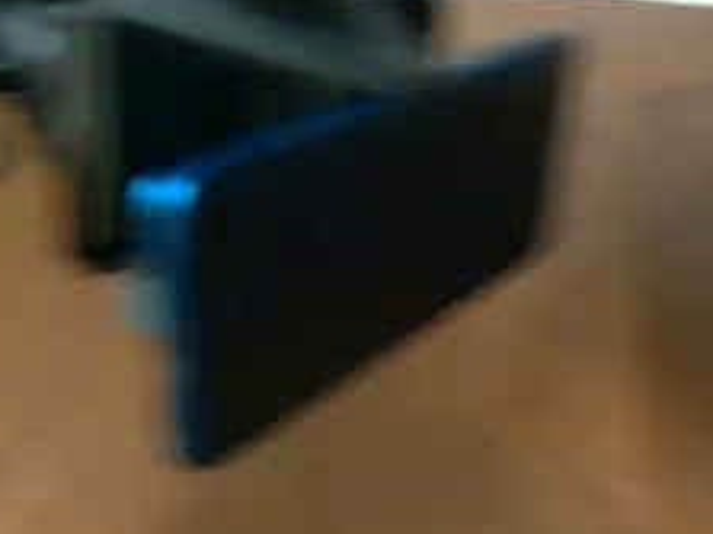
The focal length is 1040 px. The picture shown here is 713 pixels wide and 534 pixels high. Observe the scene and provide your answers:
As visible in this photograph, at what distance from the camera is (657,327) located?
502mm

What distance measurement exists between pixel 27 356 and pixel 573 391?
0.430 m

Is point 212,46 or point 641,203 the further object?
point 641,203

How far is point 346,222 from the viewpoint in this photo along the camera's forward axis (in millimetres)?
258

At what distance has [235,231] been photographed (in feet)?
0.753

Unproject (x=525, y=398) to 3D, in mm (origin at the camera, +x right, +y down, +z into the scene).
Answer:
(85, 65, 508)

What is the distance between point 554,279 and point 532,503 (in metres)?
0.149

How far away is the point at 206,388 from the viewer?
0.236m

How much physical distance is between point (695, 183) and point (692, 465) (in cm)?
19.7

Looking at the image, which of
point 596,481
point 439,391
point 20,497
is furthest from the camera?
point 20,497

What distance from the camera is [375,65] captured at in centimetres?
26.4

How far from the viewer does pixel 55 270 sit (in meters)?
0.844

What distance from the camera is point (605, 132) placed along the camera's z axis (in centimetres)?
64.7

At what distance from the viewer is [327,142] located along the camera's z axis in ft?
0.807

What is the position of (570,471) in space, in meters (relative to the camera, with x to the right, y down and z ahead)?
(0.098, 0.093, 0.461)

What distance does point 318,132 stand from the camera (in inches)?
9.62

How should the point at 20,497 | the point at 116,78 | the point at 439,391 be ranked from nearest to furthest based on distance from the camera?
the point at 116,78, the point at 439,391, the point at 20,497

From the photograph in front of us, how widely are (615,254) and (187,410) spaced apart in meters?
0.369

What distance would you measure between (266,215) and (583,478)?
27.3 cm

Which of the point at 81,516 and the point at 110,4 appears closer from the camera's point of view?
the point at 110,4

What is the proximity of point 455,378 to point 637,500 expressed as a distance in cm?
13.6

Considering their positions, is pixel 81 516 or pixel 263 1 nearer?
pixel 263 1

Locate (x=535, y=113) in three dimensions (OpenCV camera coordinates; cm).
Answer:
(5.4, -4.6, 31.4)
